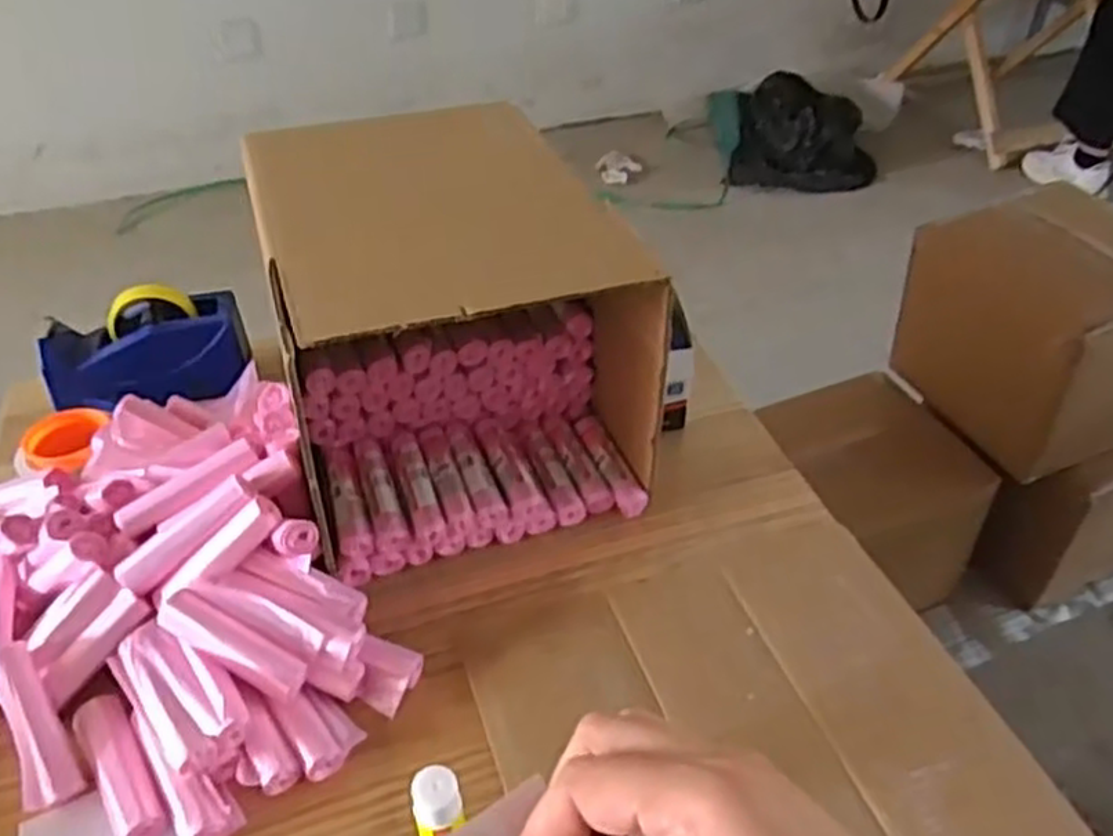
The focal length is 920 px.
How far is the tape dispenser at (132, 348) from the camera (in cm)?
94.6
